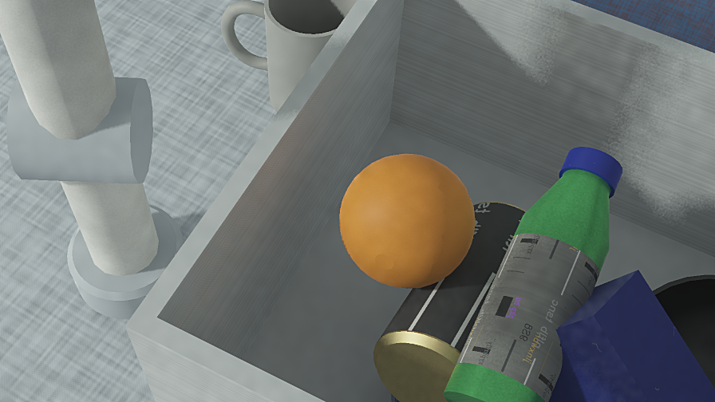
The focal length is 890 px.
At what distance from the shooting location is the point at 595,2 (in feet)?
5.504

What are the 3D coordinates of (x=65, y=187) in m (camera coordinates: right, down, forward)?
(-0.163, -0.008, 0.494)

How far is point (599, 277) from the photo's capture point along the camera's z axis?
0.621 metres

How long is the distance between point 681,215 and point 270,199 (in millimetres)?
301

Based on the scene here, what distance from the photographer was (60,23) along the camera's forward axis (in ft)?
1.271

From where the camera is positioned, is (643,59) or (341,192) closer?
(643,59)

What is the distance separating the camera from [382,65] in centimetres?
59.9

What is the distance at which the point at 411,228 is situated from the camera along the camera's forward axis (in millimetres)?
440

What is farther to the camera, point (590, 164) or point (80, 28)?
point (590, 164)

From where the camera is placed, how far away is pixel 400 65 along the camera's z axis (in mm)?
633

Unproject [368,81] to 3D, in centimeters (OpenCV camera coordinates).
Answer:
(0.7, -7.8, 58.2)

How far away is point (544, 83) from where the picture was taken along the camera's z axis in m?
0.580

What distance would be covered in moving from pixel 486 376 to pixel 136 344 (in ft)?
0.536

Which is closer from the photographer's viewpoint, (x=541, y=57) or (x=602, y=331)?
(x=602, y=331)

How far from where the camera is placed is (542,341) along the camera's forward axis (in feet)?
1.348

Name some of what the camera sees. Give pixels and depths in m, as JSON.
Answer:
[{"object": "bottle", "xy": [539, 287], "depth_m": 0.420}]

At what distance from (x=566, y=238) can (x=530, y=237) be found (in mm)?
18

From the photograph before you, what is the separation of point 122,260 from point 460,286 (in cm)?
21.7
